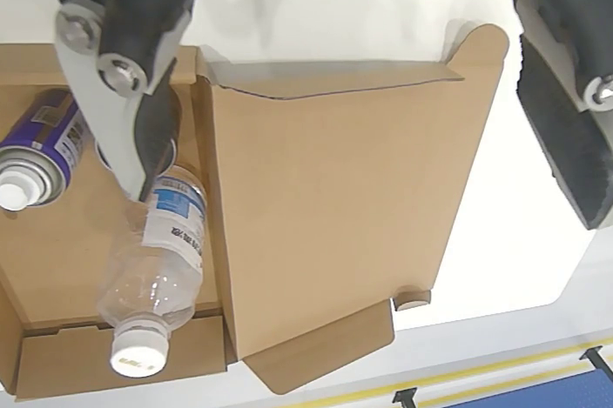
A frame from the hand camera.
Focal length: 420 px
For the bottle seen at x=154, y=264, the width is 5.7 cm.
